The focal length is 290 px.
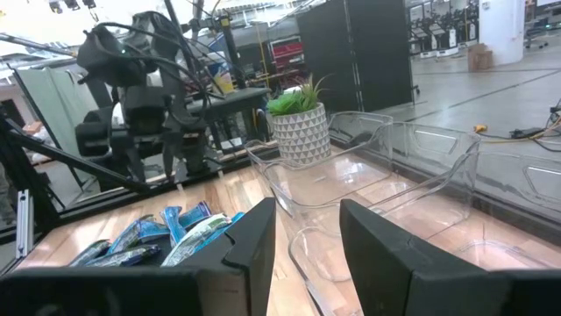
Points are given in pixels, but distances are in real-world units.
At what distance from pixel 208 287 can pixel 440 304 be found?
0.134 feet

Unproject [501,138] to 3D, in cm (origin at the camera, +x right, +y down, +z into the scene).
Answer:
(191.7, -17.5, 244.6)

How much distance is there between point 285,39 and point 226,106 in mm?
3243

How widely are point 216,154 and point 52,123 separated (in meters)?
3.710

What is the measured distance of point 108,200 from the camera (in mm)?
714

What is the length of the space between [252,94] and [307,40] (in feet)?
10.584

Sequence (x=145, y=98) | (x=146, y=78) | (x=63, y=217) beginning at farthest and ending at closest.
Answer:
(x=63, y=217) > (x=146, y=78) > (x=145, y=98)

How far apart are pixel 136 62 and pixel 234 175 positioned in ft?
1.203

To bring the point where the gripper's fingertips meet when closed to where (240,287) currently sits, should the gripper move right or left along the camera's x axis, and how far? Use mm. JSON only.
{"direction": "left", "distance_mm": 18}

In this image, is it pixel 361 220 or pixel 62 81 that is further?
pixel 62 81

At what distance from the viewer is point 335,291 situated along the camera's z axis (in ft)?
1.023

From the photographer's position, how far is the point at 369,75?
4060 millimetres

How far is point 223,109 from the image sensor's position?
1.225 m

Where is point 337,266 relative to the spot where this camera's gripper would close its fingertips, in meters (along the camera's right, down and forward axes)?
(0.059, 0.112, 0.236)

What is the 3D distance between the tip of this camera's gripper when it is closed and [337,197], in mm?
412

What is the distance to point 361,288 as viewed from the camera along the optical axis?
8.5cm

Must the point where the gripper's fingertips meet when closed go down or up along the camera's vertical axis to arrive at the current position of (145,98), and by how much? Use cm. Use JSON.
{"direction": "up", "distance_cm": 10.9}

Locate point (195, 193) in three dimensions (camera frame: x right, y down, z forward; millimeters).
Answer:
(-204, 83, 682)

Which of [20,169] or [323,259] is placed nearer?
[323,259]

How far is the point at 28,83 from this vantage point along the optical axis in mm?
3304

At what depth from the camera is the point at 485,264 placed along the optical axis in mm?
301

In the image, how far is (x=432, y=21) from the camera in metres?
4.468

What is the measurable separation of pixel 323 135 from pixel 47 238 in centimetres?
66.7

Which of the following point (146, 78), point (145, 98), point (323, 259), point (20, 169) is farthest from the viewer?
point (20, 169)

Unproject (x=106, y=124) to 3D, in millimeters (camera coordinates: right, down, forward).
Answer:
(-266, -52, 433)

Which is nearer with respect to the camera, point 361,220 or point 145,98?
point 361,220

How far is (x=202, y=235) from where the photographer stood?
41.7 centimetres
